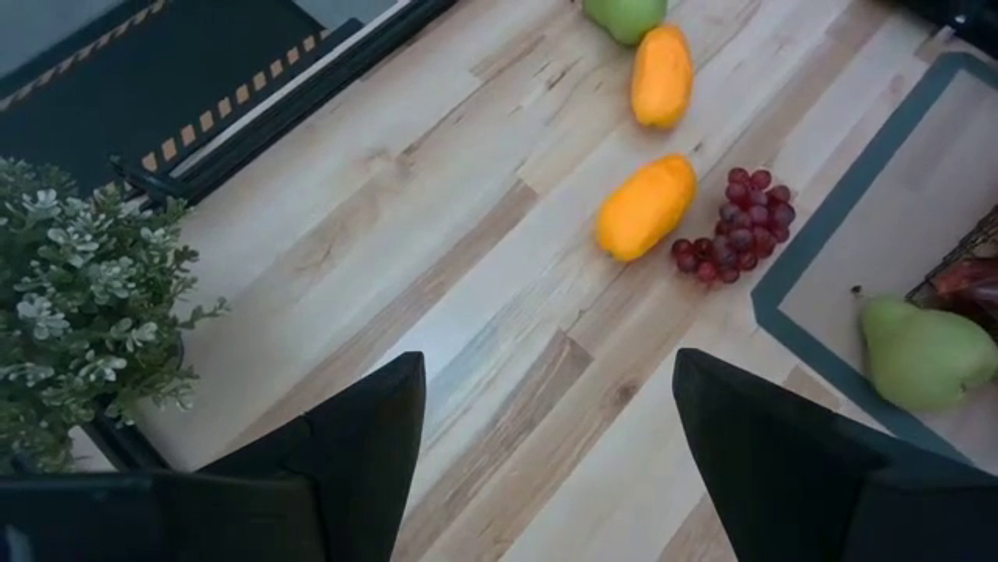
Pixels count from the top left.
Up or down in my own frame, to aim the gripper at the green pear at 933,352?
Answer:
down
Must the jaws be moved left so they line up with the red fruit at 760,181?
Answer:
no
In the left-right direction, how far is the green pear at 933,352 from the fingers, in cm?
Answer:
right: 30 cm
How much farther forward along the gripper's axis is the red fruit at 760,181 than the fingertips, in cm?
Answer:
about 35 cm
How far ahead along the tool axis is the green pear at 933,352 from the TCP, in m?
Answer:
about 0.23 m
